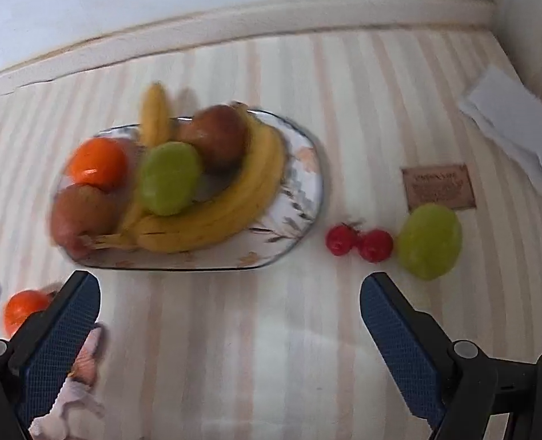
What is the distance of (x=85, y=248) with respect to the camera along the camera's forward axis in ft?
0.907

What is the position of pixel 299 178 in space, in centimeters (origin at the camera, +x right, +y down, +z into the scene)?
(2.6, -3.7, 31.7)

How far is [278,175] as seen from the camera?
30.8 centimetres

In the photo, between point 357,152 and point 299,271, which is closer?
point 299,271

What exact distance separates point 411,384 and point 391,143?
0.971ft

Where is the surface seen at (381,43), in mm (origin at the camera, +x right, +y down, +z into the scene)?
(144, -216, 389)

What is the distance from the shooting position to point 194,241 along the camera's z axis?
29.1 centimetres

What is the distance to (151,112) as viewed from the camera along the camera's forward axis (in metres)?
0.314

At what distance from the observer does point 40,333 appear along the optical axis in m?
0.075

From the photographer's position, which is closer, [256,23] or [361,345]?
[361,345]

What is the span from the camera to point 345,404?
0.259m

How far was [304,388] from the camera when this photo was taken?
0.879 ft

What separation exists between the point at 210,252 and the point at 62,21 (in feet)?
1.232

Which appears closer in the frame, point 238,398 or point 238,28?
point 238,398

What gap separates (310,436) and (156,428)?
0.131 meters

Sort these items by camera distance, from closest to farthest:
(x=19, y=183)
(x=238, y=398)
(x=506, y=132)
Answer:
1. (x=238, y=398)
2. (x=506, y=132)
3. (x=19, y=183)

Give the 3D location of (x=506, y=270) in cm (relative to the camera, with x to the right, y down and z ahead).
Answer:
(22.3, 5.3, 27.9)

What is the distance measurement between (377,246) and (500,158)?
0.597ft

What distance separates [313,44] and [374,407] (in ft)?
1.310

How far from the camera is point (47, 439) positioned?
0.258 meters

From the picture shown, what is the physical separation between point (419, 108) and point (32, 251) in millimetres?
467

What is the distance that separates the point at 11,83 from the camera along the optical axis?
43.5 cm

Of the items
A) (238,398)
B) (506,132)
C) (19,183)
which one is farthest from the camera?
(19,183)
